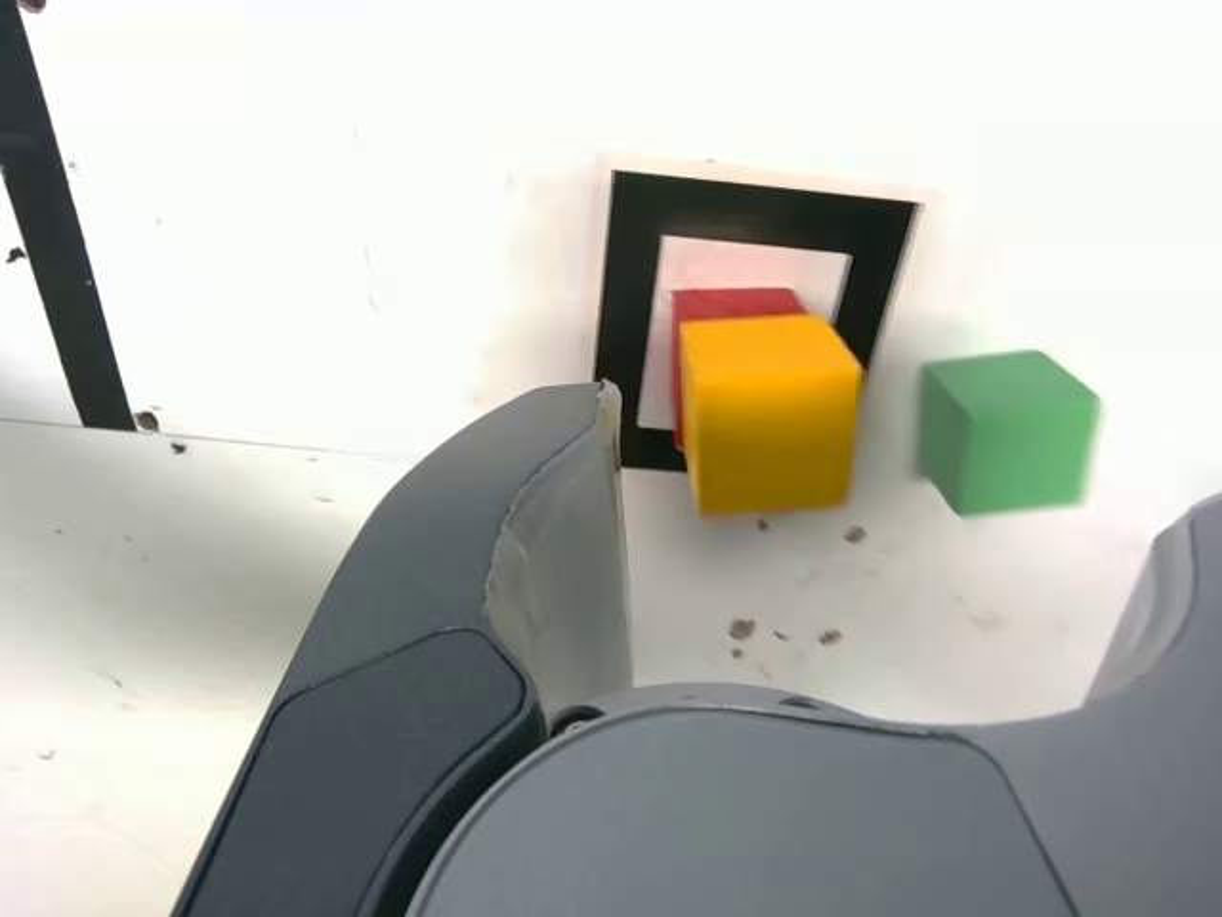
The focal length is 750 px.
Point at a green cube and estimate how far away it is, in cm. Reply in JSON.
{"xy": [1007, 419], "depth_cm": 22.8}
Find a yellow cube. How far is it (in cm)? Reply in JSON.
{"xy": [770, 383], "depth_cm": 17.9}
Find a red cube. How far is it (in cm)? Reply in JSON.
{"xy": [690, 304], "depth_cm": 24.0}
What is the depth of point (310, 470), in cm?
28.7
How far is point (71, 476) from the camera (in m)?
0.29
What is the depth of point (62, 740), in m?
0.37
